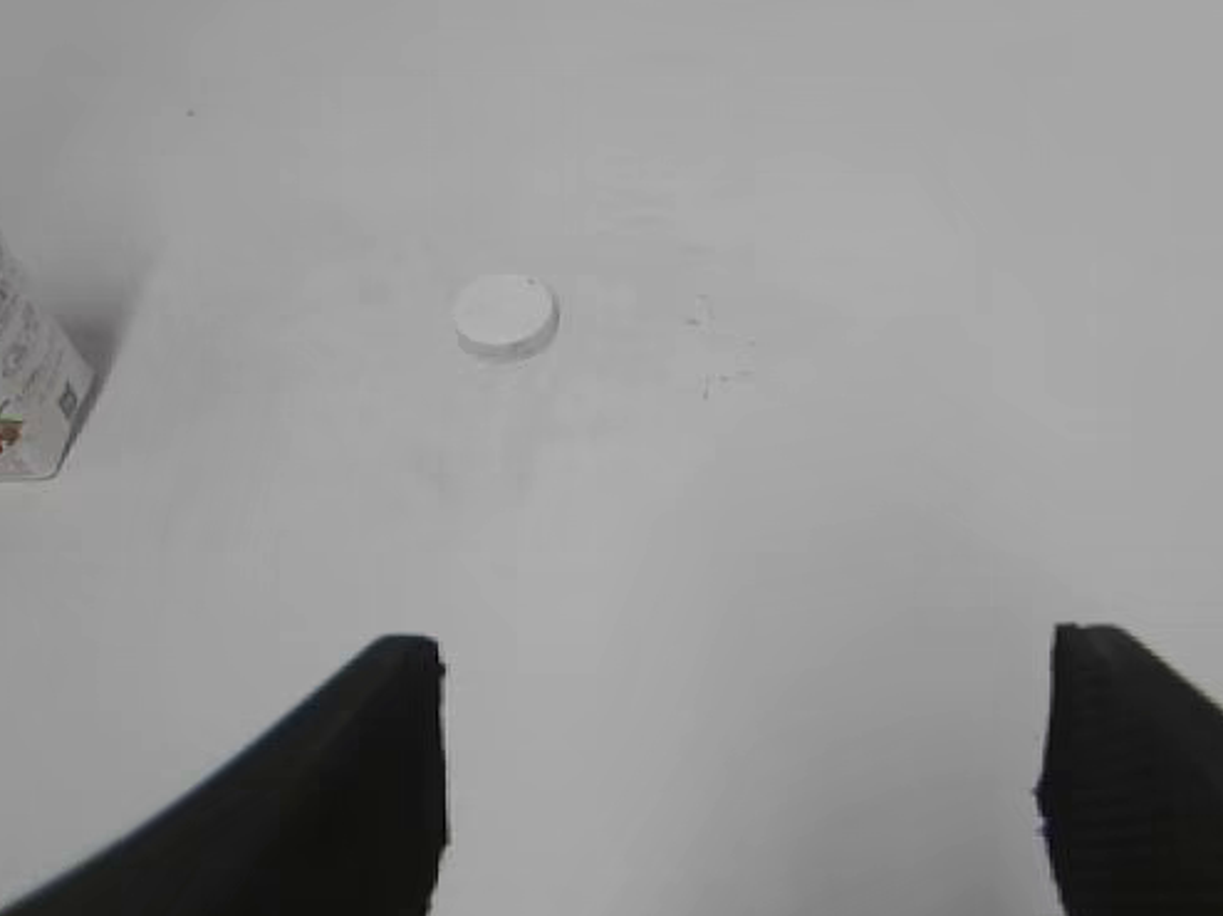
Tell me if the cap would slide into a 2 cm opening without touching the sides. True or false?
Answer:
False.
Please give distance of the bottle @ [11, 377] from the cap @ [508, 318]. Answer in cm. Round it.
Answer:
Approximately 17 cm.
